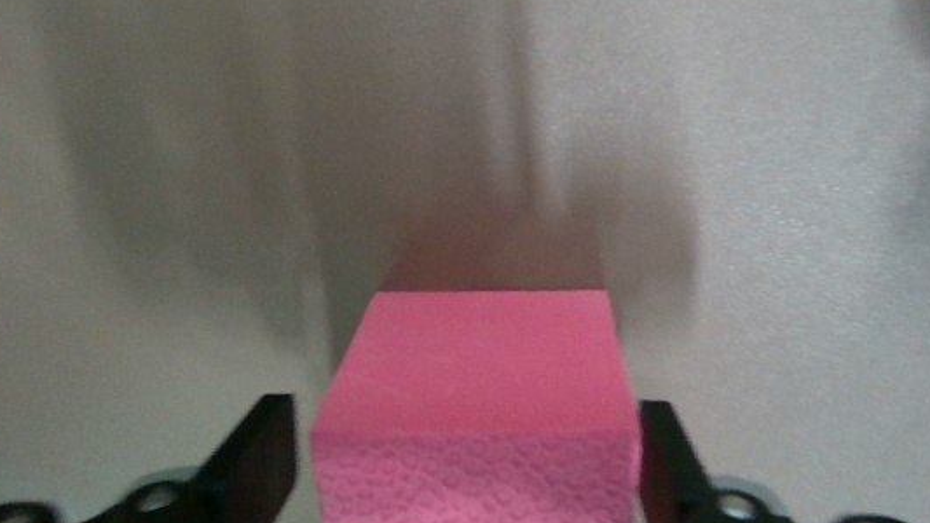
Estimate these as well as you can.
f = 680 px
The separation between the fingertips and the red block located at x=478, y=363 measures 4 centimeters.
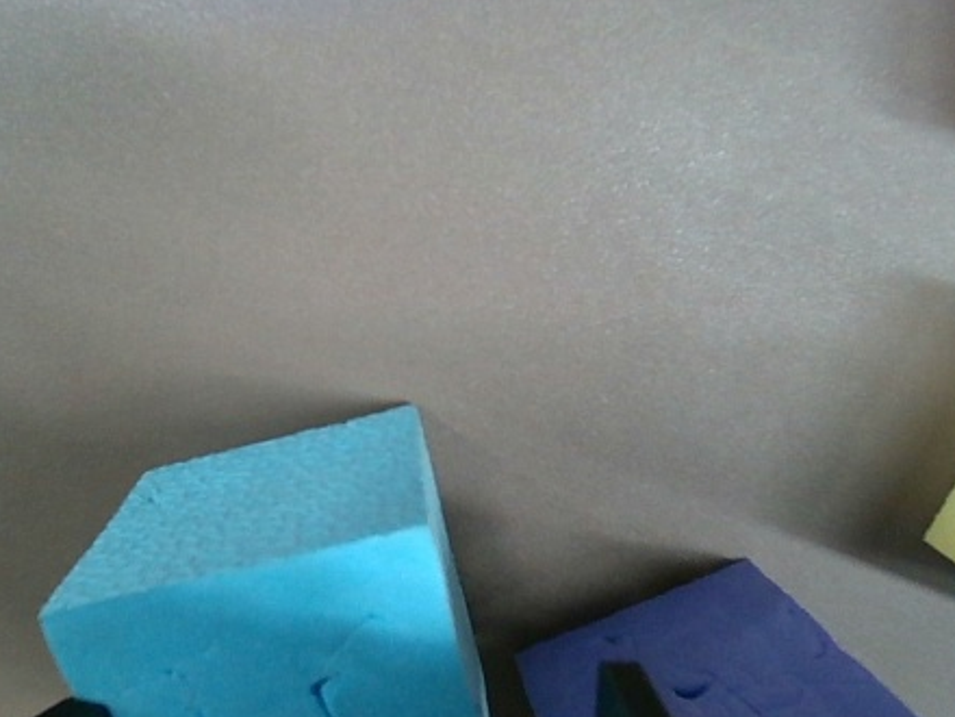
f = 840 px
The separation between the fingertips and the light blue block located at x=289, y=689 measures 4 centimeters.
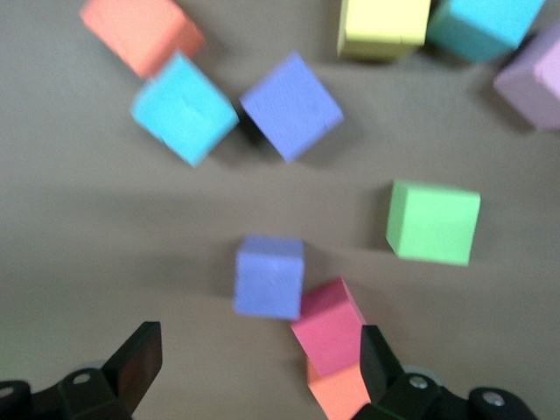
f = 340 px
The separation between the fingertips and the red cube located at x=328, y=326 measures 16 centimeters.
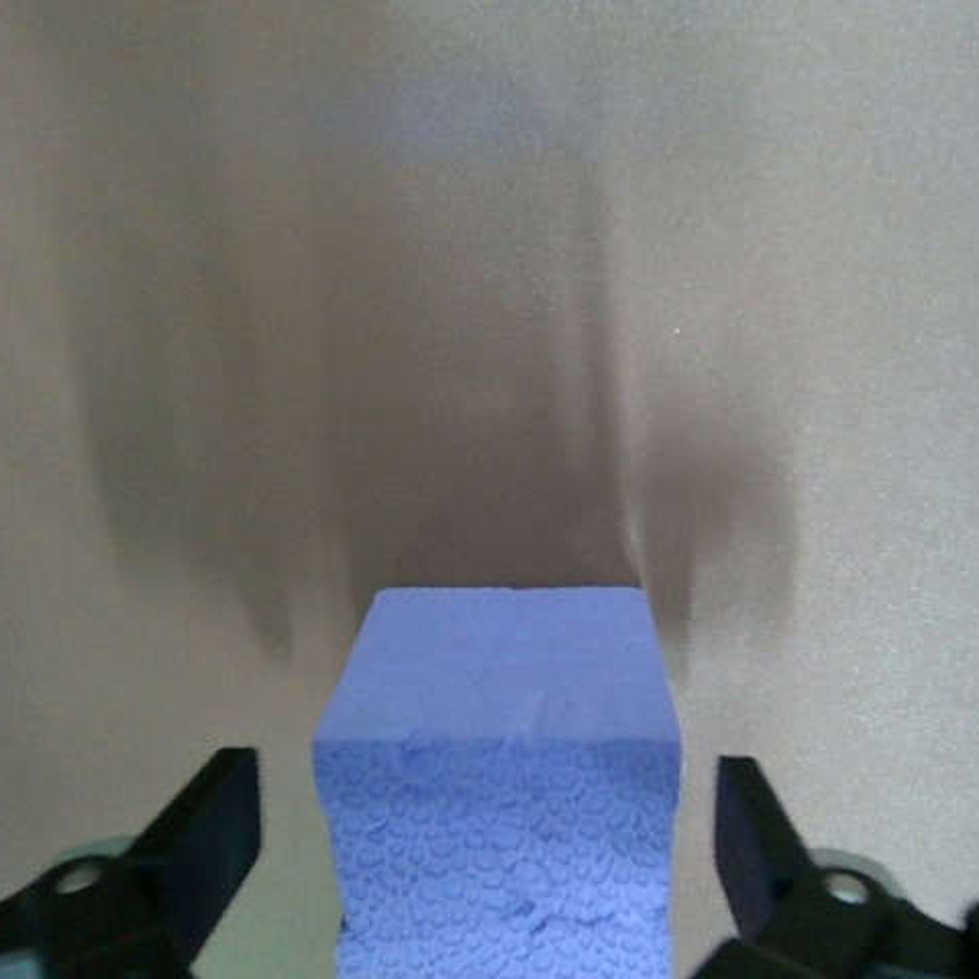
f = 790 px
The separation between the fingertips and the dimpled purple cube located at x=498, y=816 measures 5 centimeters.
